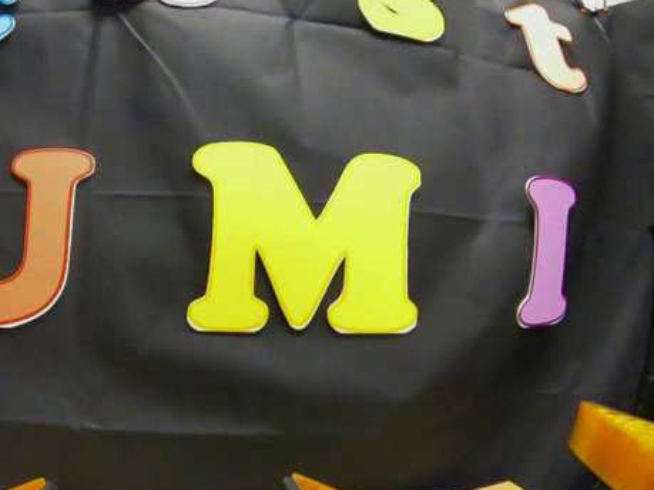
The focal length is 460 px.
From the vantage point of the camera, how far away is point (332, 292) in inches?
24.67

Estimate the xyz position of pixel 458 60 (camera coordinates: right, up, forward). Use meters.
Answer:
(0.267, 0.382, 0.763)

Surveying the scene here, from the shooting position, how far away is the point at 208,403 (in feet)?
1.816

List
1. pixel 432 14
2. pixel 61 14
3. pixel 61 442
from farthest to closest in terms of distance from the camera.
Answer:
pixel 432 14 > pixel 61 14 > pixel 61 442

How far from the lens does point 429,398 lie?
2.144ft

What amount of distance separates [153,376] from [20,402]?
0.194 metres

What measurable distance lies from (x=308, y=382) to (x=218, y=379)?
0.124 m

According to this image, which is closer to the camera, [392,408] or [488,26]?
[392,408]

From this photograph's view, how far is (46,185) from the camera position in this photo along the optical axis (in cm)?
52.9

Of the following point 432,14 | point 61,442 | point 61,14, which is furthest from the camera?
point 432,14

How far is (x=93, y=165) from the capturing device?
1.823 ft

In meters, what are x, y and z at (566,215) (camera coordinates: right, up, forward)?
(0.447, 0.073, 0.754)

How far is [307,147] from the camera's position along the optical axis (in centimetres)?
65.0

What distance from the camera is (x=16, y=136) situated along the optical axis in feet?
1.731

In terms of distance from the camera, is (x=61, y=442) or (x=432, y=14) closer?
(x=61, y=442)

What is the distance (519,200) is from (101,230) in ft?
2.145

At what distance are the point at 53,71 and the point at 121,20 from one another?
149 mm

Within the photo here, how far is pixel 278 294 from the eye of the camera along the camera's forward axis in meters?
0.602

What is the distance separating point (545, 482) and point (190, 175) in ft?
3.008

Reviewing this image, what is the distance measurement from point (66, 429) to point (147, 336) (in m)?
0.190

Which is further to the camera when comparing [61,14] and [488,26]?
[488,26]

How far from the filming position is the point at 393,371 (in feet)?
2.100

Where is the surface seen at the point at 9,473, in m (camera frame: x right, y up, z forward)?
(-0.428, -0.369, 0.449)
